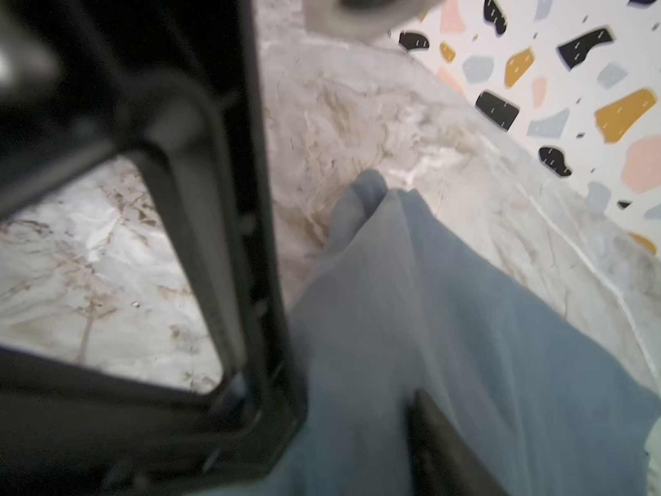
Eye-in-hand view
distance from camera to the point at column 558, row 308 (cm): 24.0
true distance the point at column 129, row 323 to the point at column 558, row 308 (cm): 31.9
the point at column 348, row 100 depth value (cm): 29.0
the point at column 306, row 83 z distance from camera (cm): 28.3
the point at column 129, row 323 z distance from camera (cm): 14.8
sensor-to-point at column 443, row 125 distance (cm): 32.0
